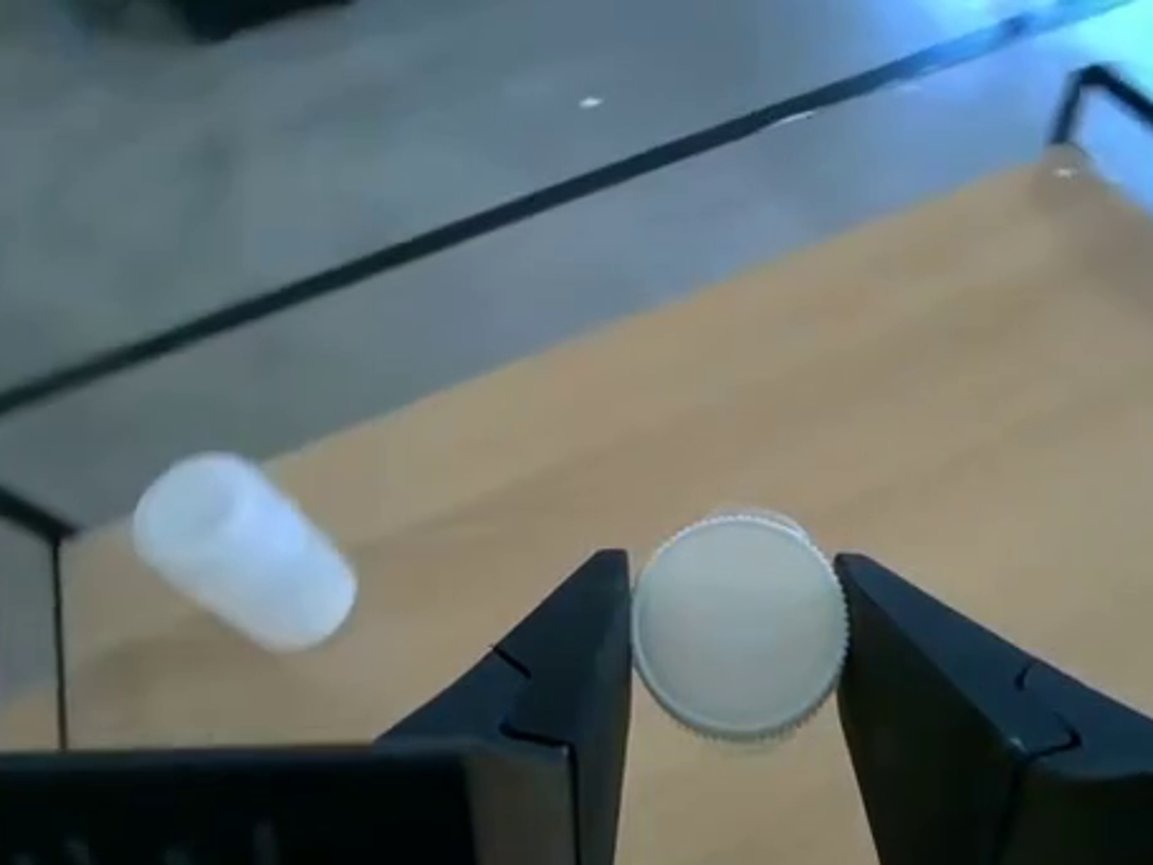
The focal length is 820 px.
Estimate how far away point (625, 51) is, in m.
2.154
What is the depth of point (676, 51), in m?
2.135
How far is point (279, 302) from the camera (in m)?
1.718
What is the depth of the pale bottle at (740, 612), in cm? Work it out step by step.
Real span ≈ 2.7 cm
Edges: (740, 512), (740, 739)
Span in the image = 739 - 512 = 227 px
Distance = focal length * real span / span in the image = 820 * 2.7 / 227 = 9.8 cm
